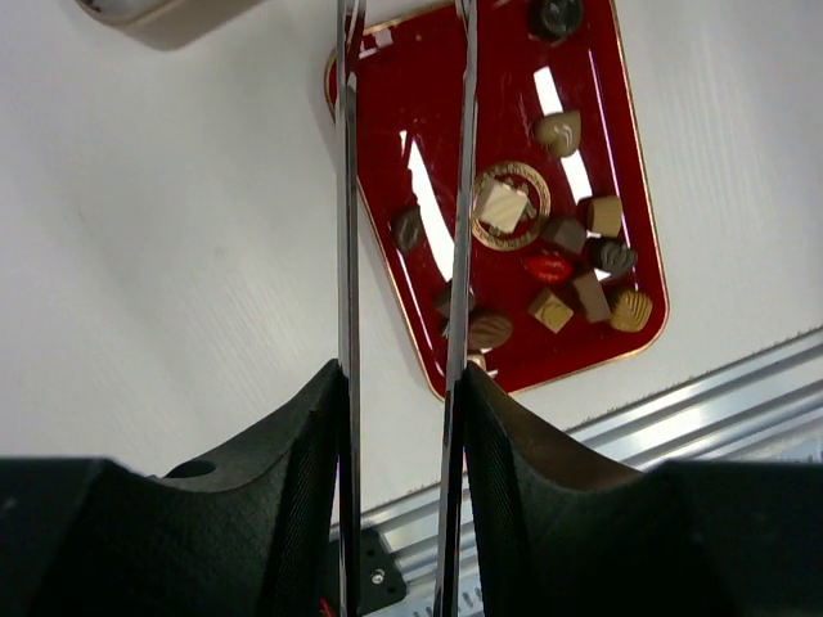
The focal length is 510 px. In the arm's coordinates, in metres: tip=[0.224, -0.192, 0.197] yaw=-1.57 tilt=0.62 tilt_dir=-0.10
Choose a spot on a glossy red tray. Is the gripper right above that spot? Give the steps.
Glossy red tray: pixel (413, 57)
Going straight down, the gripper lands at: (384, 268)
Offset right in the picture ≈ 0.018 m
Offset up in the picture ≈ 0.123 m
Picture right, in the arm's axes = (cos(yaw), sin(yaw)) = (cos(-1.57), sin(-1.57)) = (0.001, -1.000)
Picture up, in the arm's axes = (-sin(yaw), cos(yaw)) = (1.000, 0.001)
Move = offset right × picture right + offset up × picture up = 0.018 × (0.001, -1.000) + 0.123 × (1.000, 0.001) = (0.123, -0.018) m
New position = tip + move = (0.224, -0.192) + (0.123, -0.018) = (0.347, -0.210) m
Distance to move = √(0.123² + (-0.018)²) = 0.124 m
Lined up (within 0.02 m)? 0.124 ≥ 0.02, so no
